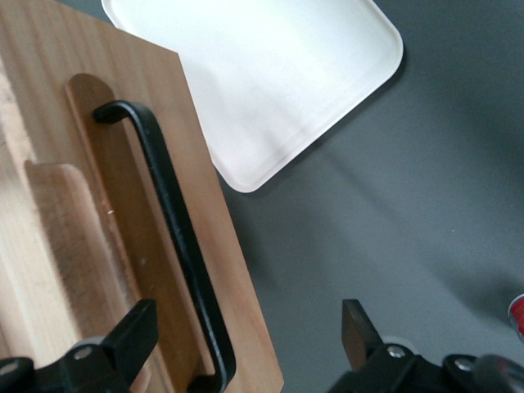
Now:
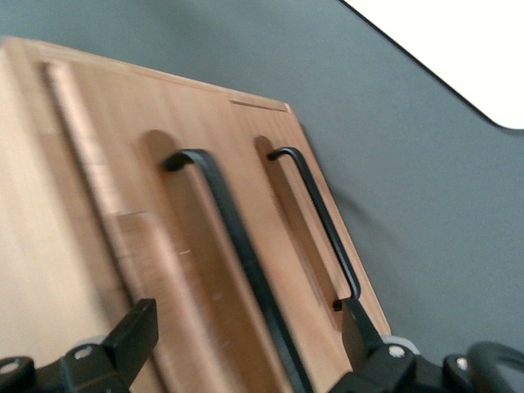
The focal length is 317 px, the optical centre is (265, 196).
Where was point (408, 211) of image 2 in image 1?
hidden
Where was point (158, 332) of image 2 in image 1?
on the gripper
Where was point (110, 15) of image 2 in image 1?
out of view
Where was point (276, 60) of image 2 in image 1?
hidden
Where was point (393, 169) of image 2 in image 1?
hidden
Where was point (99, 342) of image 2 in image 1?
on the gripper
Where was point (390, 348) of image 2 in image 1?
on the gripper
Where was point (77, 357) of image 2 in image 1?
on the gripper
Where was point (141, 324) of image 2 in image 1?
on the gripper
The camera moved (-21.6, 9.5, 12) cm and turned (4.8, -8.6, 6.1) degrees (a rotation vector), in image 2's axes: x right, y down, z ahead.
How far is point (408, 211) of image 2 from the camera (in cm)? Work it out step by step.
Same point in image 1: hidden, so can't triangulate
Estimated depth ≈ 38.5 cm
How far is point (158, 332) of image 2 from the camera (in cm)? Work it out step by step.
Same point in image 1: it moves with the camera, so can't triangulate
Estimated depth ≈ 14.3 cm
